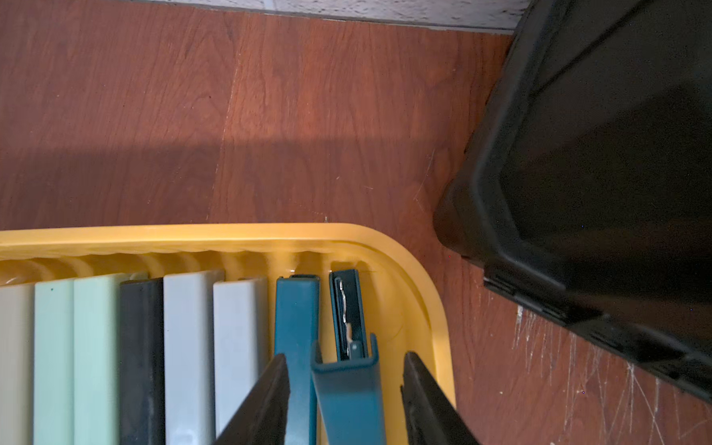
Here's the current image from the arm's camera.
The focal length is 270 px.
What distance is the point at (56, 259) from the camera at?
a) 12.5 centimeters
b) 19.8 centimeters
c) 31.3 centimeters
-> b
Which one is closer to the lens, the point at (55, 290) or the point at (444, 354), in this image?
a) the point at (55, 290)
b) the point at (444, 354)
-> b
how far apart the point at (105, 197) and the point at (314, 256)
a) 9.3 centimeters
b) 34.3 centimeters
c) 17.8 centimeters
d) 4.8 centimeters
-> c
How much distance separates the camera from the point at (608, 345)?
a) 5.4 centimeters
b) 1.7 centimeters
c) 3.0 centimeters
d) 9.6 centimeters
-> d
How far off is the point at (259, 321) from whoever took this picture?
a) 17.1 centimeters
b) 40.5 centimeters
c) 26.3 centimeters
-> a
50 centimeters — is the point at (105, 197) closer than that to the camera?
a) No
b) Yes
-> b
